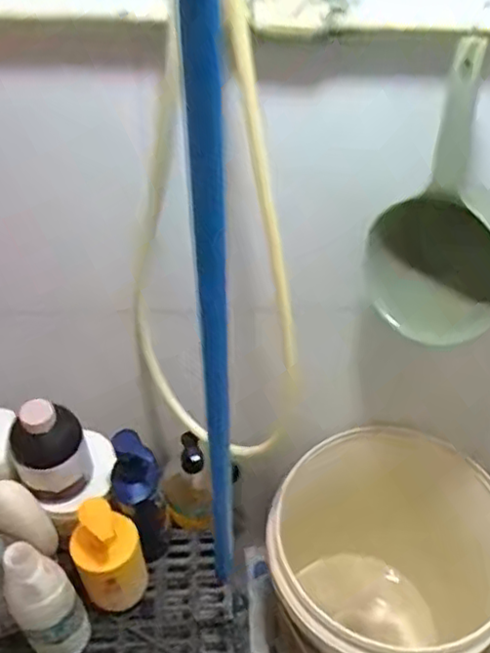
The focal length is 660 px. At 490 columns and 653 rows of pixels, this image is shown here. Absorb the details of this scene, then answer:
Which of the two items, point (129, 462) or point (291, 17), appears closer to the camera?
point (291, 17)

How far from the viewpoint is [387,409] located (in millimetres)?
874

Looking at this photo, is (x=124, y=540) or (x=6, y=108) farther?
(x=124, y=540)

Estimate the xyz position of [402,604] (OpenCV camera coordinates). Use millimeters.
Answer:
(266, 470, 1086)

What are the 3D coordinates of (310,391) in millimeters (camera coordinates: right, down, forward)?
(82, 81, 813)

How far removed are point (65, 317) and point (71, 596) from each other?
31.2 centimetres

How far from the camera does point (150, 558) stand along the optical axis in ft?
2.883

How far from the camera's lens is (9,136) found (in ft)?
1.866

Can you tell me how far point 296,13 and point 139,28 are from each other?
0.397ft

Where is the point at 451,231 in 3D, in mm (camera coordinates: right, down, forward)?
(178, -81, 567)

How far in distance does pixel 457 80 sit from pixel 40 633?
66.3 cm

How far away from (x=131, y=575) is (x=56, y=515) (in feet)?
0.370

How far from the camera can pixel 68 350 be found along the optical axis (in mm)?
848

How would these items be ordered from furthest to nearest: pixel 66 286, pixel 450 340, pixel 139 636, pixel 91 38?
pixel 139 636 → pixel 66 286 → pixel 450 340 → pixel 91 38

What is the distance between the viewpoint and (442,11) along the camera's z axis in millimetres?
688

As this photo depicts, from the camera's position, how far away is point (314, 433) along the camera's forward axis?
0.862 metres

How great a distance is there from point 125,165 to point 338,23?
318 mm

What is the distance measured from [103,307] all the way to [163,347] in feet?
0.477

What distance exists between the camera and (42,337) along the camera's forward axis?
808mm

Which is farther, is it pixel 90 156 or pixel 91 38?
pixel 90 156

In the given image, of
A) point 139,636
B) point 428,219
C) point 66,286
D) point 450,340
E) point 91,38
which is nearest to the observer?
point 91,38

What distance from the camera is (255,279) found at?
744mm

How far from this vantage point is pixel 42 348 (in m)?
0.834
